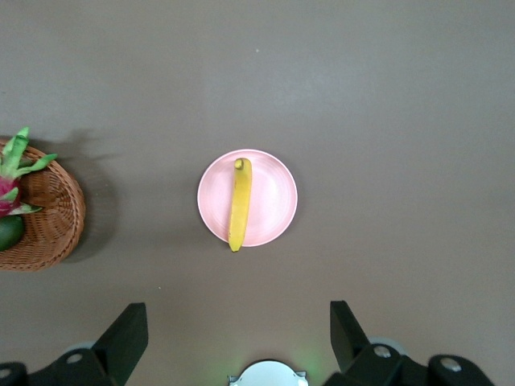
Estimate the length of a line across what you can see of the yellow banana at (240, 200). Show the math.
True size ~ 19.3 cm
Edge pixels: (236, 251), (244, 158)
Apparent size = sqrt((244 - 236)**2 + (251 - 158)**2) = 93 px
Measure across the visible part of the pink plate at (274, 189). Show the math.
True size ~ 19.6 cm
Edge pixels: (200, 185), (295, 209)
Apparent size = sqrt((295 - 200)**2 + (209 - 185)**2) = 98 px
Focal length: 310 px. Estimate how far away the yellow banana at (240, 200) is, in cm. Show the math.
Distance from the camera = focal length * true size / apparent size = 310 * 19.3 / 93 = 64.3 cm
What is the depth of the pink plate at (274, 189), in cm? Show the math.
Distance from the camera = focal length * true size / apparent size = 310 * 19.6 / 98 = 62.0 cm
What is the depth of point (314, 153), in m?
0.63
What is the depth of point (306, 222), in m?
0.66
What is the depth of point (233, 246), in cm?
63.5
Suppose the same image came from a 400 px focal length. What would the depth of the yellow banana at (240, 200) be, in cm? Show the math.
Distance from the camera = focal length * true size / apparent size = 400 * 19.3 / 93 = 83.0 cm
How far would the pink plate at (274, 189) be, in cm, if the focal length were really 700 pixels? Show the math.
Distance from the camera = focal length * true size / apparent size = 700 * 19.6 / 98 = 140.0 cm
